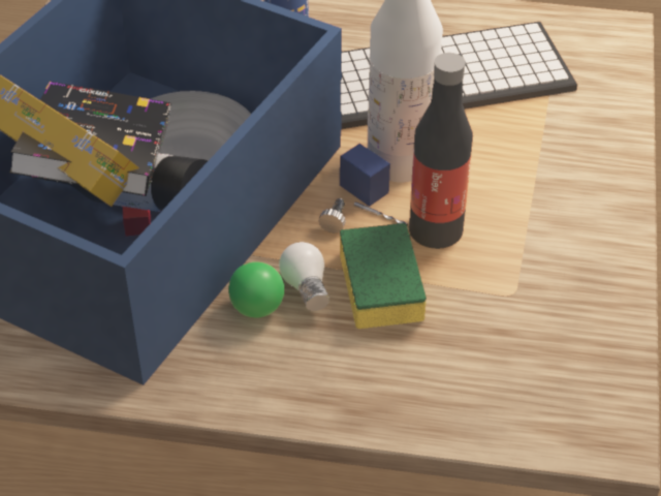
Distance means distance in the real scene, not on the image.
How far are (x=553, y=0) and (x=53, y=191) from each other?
162.3 centimetres

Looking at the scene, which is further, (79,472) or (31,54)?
(79,472)

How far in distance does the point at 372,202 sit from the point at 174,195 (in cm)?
24.2

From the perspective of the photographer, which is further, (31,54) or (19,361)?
(31,54)

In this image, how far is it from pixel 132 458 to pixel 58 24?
0.797 m

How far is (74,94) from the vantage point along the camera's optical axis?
57.16 inches

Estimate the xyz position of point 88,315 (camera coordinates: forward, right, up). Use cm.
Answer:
(128.8, -23.1, -6.4)

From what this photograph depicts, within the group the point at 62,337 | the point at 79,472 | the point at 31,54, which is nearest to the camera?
the point at 62,337

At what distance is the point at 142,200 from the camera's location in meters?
1.394

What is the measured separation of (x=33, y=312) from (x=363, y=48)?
0.564 metres

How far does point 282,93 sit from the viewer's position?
1366mm

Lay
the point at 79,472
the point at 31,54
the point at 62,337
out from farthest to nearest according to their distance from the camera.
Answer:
1. the point at 79,472
2. the point at 31,54
3. the point at 62,337

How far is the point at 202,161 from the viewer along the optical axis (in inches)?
54.30

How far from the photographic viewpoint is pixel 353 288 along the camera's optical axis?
1.363 m

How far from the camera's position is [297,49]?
1480 mm

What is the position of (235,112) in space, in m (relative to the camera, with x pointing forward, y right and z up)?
(1.558, -0.109, 0.157)

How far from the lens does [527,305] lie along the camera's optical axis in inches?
54.97

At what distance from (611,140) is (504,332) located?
33.1cm

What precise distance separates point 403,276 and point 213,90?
37.5 centimetres

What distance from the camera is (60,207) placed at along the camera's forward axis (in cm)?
149.0

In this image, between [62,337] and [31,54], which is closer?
[62,337]

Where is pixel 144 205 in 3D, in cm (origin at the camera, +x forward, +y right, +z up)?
(139.9, -19.3, 4.4)

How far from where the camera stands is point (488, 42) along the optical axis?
1.672 meters
